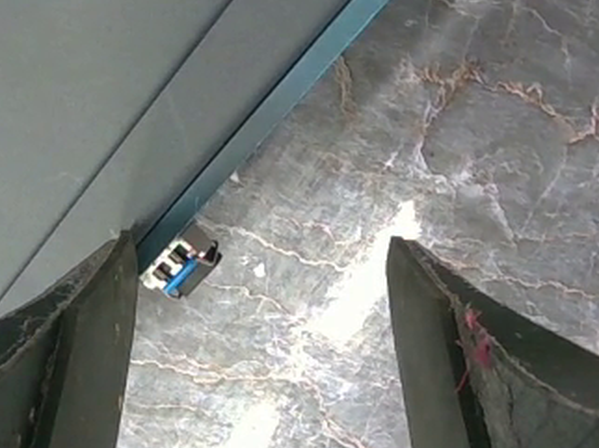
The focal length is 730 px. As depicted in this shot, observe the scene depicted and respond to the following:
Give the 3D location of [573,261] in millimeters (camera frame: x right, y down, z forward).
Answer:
(66, 9, 179)

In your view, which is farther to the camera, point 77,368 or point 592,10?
point 592,10

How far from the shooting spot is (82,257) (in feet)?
0.513

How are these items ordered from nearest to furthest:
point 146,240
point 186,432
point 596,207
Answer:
point 146,240 → point 596,207 → point 186,432

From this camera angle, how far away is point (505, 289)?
0.613 ft

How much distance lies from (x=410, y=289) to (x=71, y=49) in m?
0.078

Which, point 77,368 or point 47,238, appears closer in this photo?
point 77,368

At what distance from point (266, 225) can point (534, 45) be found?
0.081 metres

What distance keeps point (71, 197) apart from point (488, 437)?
0.100 meters

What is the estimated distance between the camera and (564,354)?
0.089 meters

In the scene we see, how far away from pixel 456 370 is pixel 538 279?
95mm

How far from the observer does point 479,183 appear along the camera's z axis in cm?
17.7

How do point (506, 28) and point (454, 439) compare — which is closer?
point (454, 439)

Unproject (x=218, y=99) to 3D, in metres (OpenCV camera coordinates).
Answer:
(-0.015, -0.023, 0.134)

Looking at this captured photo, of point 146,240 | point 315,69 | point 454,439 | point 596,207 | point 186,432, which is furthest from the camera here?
point 186,432

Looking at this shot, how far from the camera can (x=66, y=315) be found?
0.102 m

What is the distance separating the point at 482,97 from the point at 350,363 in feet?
0.274

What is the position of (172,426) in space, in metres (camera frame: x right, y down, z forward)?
(-0.040, 0.063, 0.234)

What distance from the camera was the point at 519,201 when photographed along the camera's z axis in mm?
176

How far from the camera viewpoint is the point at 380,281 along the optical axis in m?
0.194

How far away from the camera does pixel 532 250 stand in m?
0.181

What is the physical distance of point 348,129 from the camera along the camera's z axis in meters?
0.178

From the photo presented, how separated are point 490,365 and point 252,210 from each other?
0.116 meters
